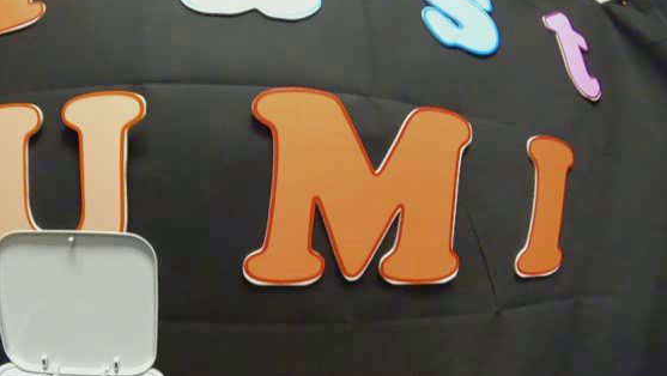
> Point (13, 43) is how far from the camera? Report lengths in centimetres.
45.1 centimetres
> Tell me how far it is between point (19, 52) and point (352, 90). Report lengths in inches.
22.1 inches
